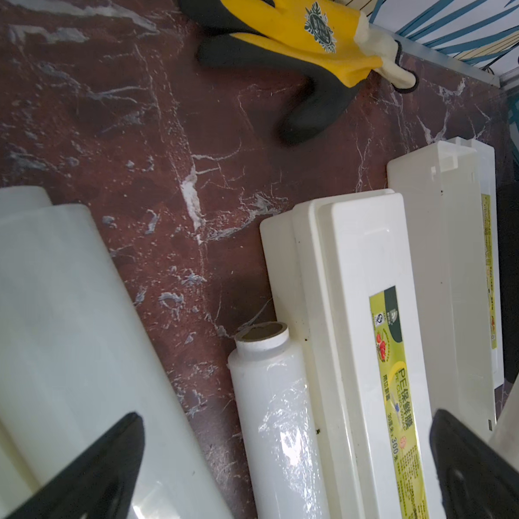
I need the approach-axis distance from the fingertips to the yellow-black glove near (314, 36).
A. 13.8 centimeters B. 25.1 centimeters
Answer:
B
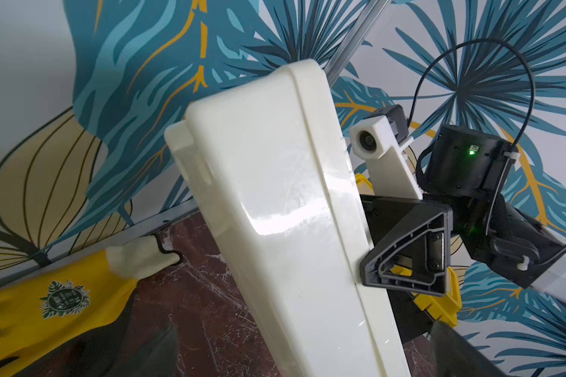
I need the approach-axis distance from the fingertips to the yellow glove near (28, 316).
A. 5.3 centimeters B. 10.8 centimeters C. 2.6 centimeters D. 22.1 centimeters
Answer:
B
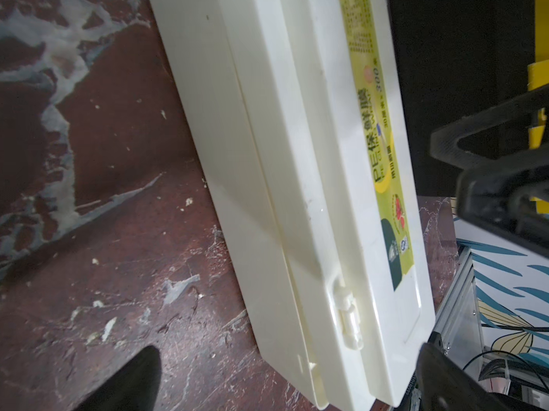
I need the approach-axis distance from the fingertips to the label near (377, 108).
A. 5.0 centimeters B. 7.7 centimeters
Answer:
B
